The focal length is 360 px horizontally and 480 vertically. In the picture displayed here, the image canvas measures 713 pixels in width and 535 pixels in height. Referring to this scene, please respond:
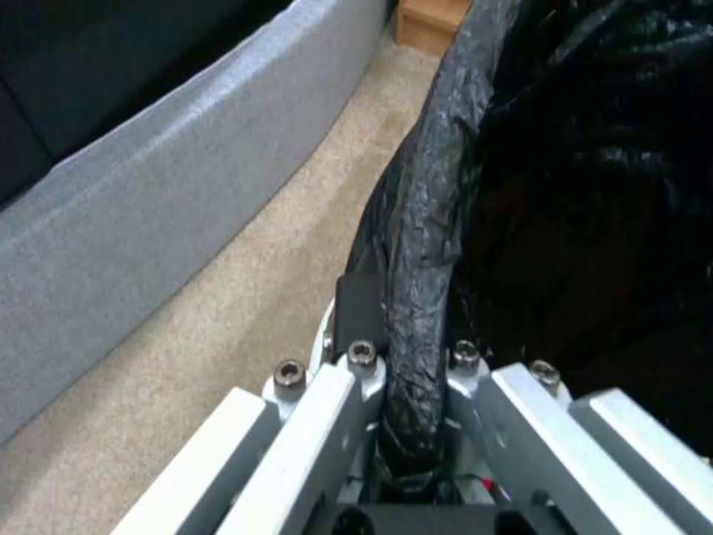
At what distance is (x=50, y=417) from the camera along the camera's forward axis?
42.4 centimetres

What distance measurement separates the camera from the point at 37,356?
39.0 cm

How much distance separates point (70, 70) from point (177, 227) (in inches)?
6.59

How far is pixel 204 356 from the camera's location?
468 millimetres

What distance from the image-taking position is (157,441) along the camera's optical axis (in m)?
0.416

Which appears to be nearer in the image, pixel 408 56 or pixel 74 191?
pixel 74 191

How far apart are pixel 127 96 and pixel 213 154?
4.11 inches

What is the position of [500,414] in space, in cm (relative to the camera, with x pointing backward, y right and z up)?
(-8.3, 3.3, -2.5)

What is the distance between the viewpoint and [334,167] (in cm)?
64.1

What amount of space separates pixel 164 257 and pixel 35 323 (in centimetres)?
13.9

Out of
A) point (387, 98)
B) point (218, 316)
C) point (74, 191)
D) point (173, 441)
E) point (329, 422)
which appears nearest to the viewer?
point (329, 422)

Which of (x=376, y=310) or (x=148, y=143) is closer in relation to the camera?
(x=376, y=310)

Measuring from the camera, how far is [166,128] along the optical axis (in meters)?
0.411

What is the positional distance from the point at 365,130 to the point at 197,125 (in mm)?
340

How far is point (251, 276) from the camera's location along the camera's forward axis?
528mm

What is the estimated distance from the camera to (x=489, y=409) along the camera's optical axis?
0.086 metres

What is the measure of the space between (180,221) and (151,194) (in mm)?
54

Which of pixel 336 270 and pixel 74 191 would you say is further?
pixel 336 270

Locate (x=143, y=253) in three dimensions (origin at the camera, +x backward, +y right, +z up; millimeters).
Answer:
(-442, -263, 13)

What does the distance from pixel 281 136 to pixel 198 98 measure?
14.5 centimetres

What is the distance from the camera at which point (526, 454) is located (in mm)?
75

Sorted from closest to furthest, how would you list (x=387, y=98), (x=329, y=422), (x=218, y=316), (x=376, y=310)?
1. (x=329, y=422)
2. (x=376, y=310)
3. (x=218, y=316)
4. (x=387, y=98)

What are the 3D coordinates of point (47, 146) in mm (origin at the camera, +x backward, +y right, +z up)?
(-347, -302, 89)
